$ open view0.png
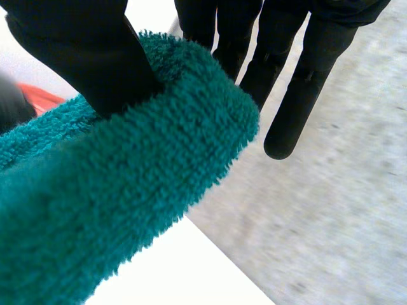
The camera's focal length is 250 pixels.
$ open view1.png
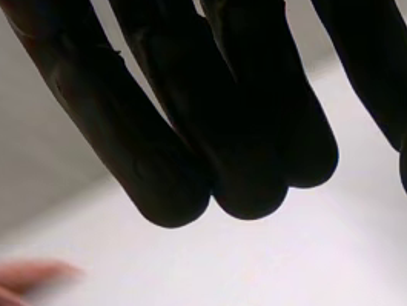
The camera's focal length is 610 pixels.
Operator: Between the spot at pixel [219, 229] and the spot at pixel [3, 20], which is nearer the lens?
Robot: the spot at pixel [219, 229]
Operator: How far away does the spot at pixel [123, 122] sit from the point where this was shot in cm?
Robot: 12.6 cm
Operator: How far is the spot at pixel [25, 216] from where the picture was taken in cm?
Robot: 64.2 cm
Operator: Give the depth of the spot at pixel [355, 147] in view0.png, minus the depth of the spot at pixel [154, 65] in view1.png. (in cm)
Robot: 41.6 cm
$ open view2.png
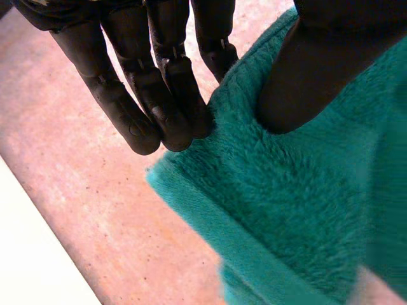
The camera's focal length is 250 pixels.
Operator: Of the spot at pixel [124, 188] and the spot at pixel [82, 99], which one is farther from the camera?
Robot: the spot at pixel [82, 99]
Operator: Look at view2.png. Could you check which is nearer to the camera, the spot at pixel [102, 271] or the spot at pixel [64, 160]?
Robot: the spot at pixel [102, 271]
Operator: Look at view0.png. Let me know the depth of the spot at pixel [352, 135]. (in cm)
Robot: 55.5 cm
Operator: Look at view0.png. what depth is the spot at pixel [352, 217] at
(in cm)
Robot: 53.3 cm
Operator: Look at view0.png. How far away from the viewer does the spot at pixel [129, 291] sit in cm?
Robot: 39.0 cm
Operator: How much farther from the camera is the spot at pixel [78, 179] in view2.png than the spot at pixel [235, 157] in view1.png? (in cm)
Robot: 54.8 cm
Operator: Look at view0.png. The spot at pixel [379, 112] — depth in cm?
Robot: 53.3 cm
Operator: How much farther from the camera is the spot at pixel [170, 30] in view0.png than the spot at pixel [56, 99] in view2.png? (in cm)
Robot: 13.7 cm
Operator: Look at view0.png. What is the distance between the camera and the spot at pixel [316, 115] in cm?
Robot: 60.1 cm
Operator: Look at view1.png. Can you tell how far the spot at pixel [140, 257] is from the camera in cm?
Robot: 47.4 cm
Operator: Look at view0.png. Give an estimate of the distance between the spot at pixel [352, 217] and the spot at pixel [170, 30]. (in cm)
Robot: 80.4 cm
